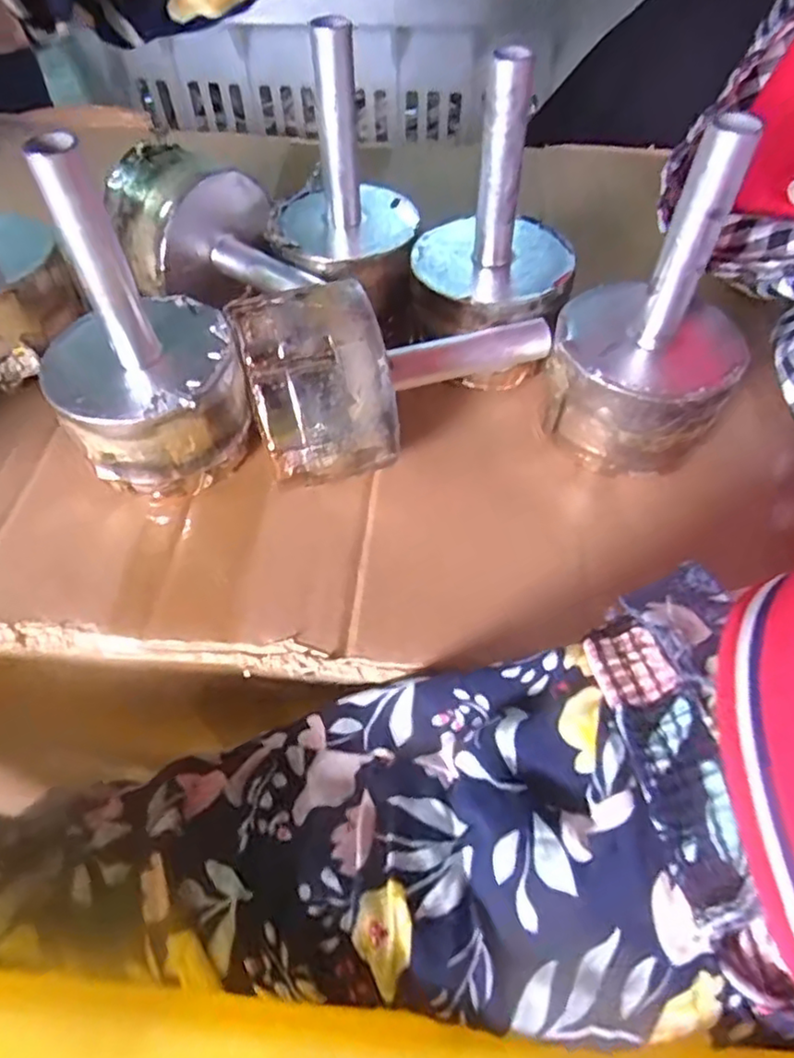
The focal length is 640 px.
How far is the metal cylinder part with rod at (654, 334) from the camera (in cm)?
20.3
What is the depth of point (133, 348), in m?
0.173
